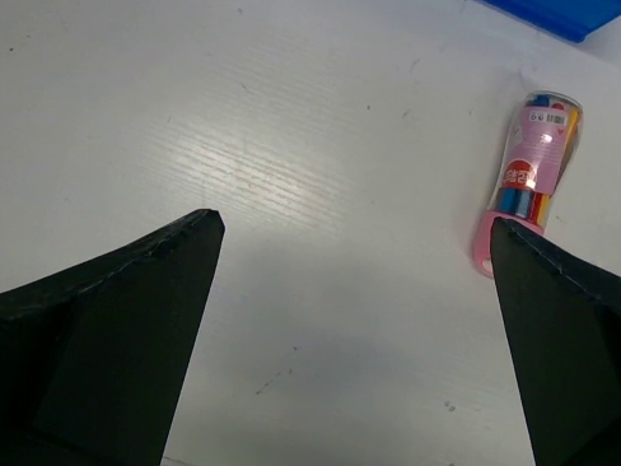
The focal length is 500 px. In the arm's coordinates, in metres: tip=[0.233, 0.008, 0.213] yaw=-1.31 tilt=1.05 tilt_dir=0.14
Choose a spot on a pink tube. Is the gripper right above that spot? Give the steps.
Pink tube: pixel (533, 176)
Spot straight below the gripper: (306, 237)
Offset right in the image ~ 0.151 m
Offset up in the image ~ 0.042 m
Image right, in the arm's axes = (cos(yaw), sin(yaw)) = (cos(-1.31), sin(-1.31)) = (0.258, -0.966)
Image up, in the arm's axes = (-sin(yaw), cos(yaw)) = (0.966, 0.258)
Move = offset right * image right + offset up * image up = 0.151 * (0.258, -0.966) + 0.042 * (0.966, 0.258) = (0.080, -0.135) m
Goal = tip + move = (0.233, 0.008) + (0.080, -0.135) = (0.313, -0.127) m
Distance to move = sqrt(0.080**2 + (-0.135)**2) = 0.157 m
Lined up (within 0.02 m)? 0.157 >= 0.02, so no
